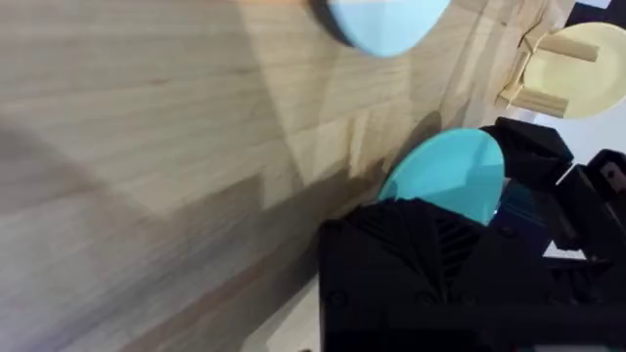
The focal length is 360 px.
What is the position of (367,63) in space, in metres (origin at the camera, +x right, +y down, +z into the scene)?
(0.020, -0.042, 0.128)

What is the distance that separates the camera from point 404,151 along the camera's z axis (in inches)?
8.23

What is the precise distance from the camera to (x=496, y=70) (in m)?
0.35

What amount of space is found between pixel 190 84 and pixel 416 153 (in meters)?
0.16

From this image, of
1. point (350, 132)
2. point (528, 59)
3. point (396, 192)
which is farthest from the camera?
point (528, 59)

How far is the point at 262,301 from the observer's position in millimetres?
141

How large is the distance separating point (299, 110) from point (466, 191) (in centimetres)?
16.2

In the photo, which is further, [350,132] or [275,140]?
[350,132]

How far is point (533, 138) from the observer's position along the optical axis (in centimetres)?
27.0

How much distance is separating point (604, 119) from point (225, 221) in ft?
7.36

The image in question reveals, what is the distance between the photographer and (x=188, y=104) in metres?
0.07

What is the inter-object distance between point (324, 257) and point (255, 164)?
0.05 metres

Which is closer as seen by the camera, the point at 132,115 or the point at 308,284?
the point at 132,115

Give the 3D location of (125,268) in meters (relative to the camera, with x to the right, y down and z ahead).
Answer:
(-0.040, 0.019, 0.078)

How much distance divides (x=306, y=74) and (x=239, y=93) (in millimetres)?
26

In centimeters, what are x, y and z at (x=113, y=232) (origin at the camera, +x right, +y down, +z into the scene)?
(-3.9, 1.1, 7.1)

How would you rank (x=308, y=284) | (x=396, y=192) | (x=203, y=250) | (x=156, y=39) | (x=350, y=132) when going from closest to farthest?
(x=156, y=39), (x=203, y=250), (x=350, y=132), (x=308, y=284), (x=396, y=192)

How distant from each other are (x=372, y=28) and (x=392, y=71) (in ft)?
0.16

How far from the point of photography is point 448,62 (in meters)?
0.21

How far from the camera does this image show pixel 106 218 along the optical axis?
6.9cm

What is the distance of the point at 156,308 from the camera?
9.2cm

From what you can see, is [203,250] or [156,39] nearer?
[156,39]

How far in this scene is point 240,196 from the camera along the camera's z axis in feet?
0.33
